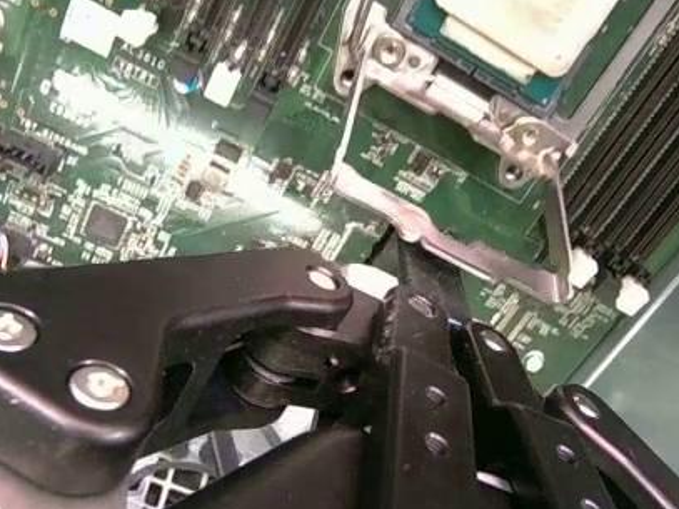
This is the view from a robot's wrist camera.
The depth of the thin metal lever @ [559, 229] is 19 cm.
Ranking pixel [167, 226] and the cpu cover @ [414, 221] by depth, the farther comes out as pixel [167, 226].
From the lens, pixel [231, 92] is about 17 cm away.
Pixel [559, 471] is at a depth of 9 cm.
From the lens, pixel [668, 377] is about 19 cm away.
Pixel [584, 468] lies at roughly 9 cm from the camera.
